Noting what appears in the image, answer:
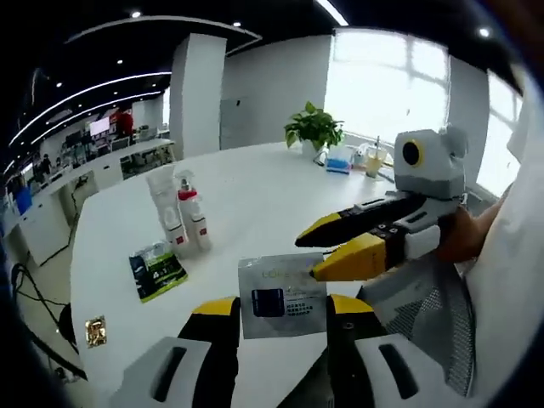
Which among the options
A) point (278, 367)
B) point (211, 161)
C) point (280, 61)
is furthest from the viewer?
point (280, 61)

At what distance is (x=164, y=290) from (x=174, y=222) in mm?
132

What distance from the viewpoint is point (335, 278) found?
0.343ft

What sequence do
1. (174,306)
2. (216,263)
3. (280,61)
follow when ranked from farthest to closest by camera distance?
(280,61), (216,263), (174,306)

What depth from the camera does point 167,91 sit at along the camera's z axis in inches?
159.65

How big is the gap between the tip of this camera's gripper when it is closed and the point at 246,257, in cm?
25.1

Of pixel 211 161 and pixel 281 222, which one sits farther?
pixel 211 161

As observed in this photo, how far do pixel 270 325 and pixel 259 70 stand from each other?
3.440 m

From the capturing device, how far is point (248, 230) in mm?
440

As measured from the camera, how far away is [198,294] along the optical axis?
0.272 meters

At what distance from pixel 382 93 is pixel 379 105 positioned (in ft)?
0.631

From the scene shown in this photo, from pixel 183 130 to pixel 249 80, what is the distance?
1528 mm

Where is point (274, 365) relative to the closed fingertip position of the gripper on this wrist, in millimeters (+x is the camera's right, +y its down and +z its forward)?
(-6, 156, 58)

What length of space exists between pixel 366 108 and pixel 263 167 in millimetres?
1932

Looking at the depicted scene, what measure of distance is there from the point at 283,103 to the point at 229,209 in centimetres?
258.6

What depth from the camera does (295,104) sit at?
232.9cm

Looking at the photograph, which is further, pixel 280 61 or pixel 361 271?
pixel 280 61

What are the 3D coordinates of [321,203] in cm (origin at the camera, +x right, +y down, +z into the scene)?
(13.9, -3.9, 59.0)

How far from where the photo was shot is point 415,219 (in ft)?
0.359

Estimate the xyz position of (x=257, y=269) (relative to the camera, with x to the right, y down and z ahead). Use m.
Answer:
(-0.016, 0.039, 0.126)

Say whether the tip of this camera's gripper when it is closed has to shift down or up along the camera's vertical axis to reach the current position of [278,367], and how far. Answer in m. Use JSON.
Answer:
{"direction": "down", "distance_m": 0.157}

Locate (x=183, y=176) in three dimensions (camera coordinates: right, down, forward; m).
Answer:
(-0.191, -0.077, 0.312)

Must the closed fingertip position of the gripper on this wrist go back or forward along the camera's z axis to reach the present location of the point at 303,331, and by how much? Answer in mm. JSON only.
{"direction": "back", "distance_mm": 22}

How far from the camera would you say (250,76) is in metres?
2.493

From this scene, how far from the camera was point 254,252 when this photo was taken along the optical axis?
37.5cm

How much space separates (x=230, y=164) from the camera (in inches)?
36.51

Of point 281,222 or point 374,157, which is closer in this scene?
point 281,222
